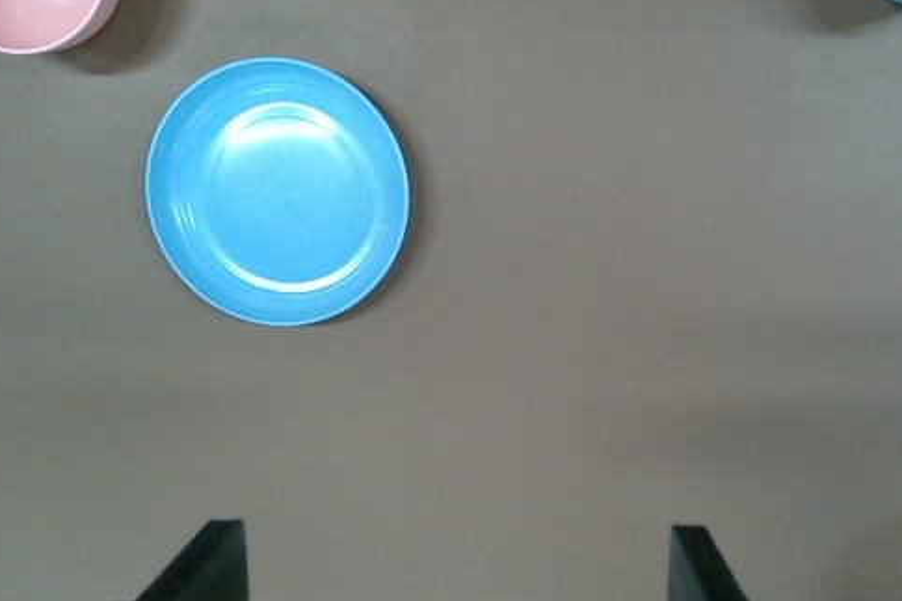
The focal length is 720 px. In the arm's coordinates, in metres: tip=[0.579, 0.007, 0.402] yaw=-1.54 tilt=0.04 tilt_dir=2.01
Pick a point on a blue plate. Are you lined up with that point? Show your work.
Blue plate: at (278, 175)
Spot straight below the gripper: (514, 289)
Offset right in the picture: about -0.178 m
Offset up in the picture: about 0.089 m
Picture right, in the arm's axes = (cos(yaw), sin(yaw)) = (cos(-1.54), sin(-1.54)) = (0.031, -1.000)
Picture up, in the arm's axes = (-sin(yaw), cos(yaw)) = (1.000, 0.031)
Move = offset right * picture right + offset up * picture up = -0.178 * (0.031, -1.000) + 0.089 * (1.000, 0.031) = (0.083, 0.181) m
New position = tip + move = (0.579, 0.007) + (0.083, 0.181) = (0.662, 0.188) m
Distance to move = sqrt(0.083^2 + 0.181^2) = 0.199 m
Lined up (within 0.02 m)? 0.199 >= 0.02, so no
